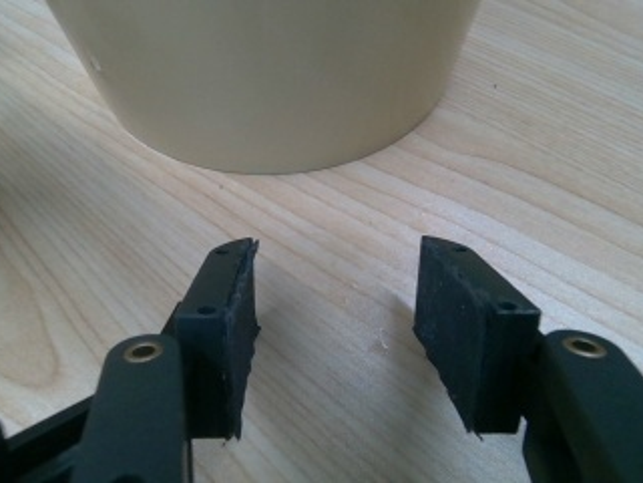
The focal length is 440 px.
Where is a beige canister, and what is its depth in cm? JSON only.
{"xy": [258, 85], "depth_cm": 10.7}
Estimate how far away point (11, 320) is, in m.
0.11
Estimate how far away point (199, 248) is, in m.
0.12
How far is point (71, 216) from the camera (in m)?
0.13
